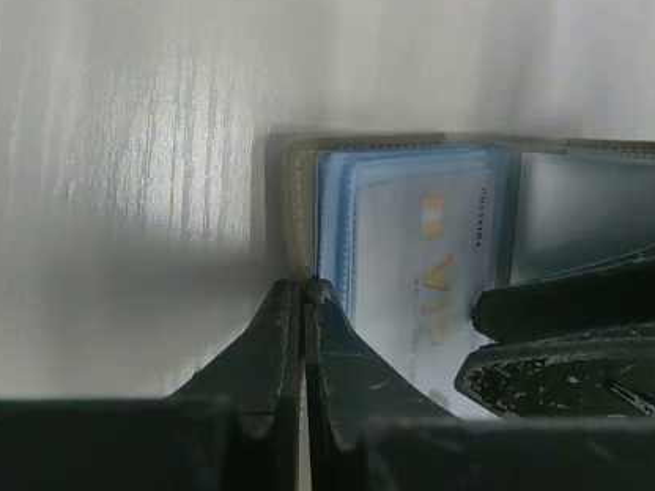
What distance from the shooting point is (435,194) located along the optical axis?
16.7cm

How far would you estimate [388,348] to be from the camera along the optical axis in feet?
0.552

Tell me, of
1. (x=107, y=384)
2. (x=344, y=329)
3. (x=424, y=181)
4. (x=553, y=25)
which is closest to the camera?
(x=344, y=329)

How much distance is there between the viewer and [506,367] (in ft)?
0.498

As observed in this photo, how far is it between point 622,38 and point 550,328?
0.374 feet

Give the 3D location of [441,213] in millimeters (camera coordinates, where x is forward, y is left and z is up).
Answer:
(171, -31, 9)

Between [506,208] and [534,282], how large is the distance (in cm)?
2.4

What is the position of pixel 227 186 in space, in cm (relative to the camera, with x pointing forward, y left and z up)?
(13.9, 2.3, 1.4)

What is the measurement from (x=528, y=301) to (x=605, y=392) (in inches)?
1.56

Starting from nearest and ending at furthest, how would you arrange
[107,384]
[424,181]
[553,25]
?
[107,384]
[424,181]
[553,25]

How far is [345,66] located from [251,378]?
0.092 meters

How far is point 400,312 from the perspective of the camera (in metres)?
0.168

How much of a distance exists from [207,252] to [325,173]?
0.110 ft

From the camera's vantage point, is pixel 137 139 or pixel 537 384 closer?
pixel 137 139

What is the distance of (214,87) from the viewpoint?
13.2 cm

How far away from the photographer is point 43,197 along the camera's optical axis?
0.116m

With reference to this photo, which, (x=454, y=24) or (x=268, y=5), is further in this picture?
(x=454, y=24)

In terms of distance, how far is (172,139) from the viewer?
0.129 meters

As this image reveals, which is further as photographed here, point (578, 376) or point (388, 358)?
point (388, 358)

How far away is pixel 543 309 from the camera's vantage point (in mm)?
178

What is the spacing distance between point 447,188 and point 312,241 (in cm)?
4.4

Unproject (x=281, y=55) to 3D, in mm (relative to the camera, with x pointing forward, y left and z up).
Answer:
(140, 11, 44)

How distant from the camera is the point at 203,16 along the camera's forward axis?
0.127 meters
